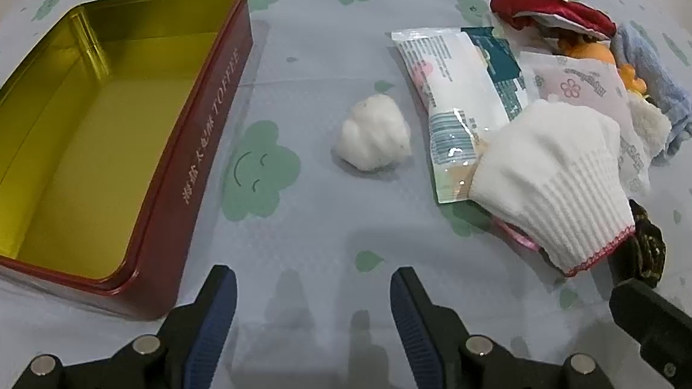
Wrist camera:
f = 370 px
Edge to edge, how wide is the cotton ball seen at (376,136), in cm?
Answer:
approximately 4.0 cm
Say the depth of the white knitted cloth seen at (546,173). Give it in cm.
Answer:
approximately 15.3 cm
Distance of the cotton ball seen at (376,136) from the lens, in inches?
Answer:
approximately 7.2 in
